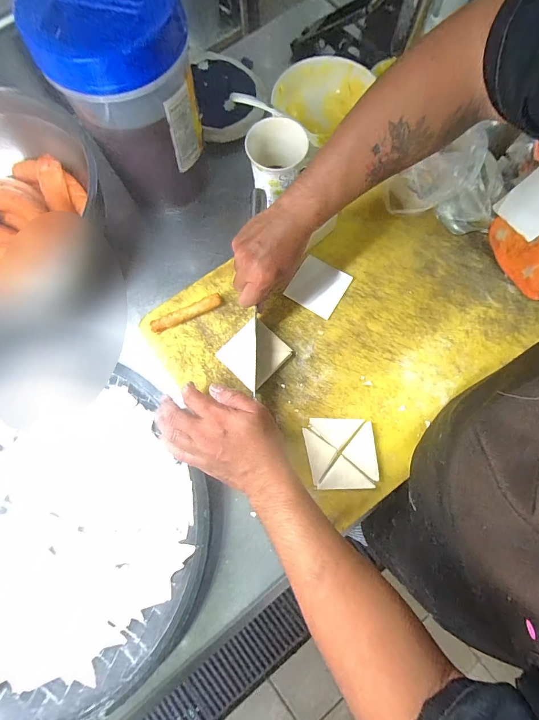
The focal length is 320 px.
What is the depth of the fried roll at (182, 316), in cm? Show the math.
Endpoints: (150, 330), (222, 298)
Physical size ≈ 11.2 cm
Size in the image = √((222 - 150)² + (330 - 298)²) = 79 px
Depth = focal length · physical size / size in the image = 320 · 11.2 / 79 = 45.4 cm
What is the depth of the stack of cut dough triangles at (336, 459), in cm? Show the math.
Endpoints: (306, 453), (376, 453)
Physical size ≈ 9.2 cm
Size in the image = 376 - 306 = 70 px
Depth = focal length · physical size / size in the image = 320 · 9.2 / 70 = 42.1 cm
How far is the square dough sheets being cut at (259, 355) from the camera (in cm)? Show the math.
Endpoints: (234, 375), (275, 334)
Physical size ≈ 8.0 cm
Size in the image = √((275 - 234)² + (375 - 334)²) = 58 px
Depth = focal length · physical size / size in the image = 320 · 8.0 / 58 = 44.1 cm
